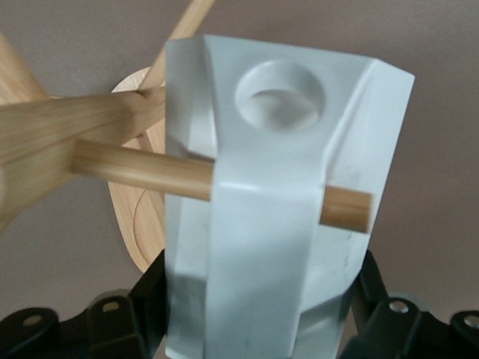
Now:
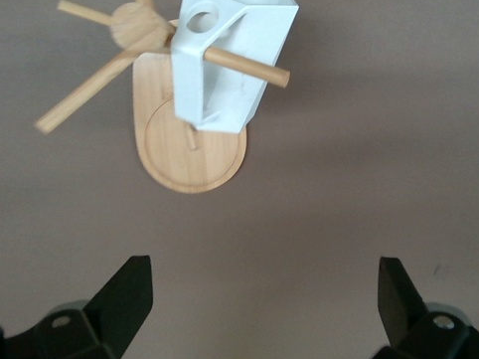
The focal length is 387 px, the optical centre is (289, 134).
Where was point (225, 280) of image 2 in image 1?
out of view
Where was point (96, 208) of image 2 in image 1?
hidden
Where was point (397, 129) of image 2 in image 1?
[460, 152]
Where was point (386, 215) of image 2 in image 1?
[464, 263]
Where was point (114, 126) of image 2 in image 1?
[90, 224]
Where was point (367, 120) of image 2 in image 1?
[420, 148]
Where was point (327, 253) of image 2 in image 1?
hidden
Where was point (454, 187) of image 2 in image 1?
out of view
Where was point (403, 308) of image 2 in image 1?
on the gripper
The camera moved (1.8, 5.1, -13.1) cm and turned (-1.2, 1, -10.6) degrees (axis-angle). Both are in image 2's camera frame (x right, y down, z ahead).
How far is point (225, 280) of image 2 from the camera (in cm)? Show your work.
Same point in image 1: out of view, so can't triangulate
Estimated depth ≈ 55.0 cm
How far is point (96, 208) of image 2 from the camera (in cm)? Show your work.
Same point in image 1: hidden, so can't triangulate
Estimated depth ≈ 50.1 cm
